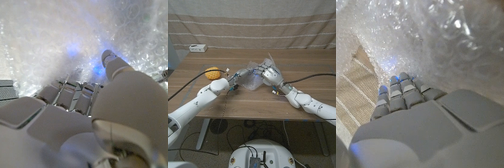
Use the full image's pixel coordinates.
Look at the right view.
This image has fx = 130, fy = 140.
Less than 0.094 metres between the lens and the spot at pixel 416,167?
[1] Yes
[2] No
[1] Yes
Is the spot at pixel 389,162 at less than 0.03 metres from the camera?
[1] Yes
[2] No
[2] No
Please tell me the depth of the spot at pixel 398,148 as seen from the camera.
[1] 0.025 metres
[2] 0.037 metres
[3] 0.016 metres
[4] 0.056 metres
[4] 0.056 metres
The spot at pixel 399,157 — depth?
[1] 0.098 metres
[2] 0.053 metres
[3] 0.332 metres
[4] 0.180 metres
[2] 0.053 metres
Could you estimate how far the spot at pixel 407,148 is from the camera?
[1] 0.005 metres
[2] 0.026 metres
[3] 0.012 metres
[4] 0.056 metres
[4] 0.056 metres
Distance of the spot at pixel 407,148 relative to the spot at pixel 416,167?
0.007 metres
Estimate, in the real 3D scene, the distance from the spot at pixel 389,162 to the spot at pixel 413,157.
0.009 metres
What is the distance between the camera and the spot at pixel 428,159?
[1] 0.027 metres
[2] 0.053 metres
[2] 0.053 metres
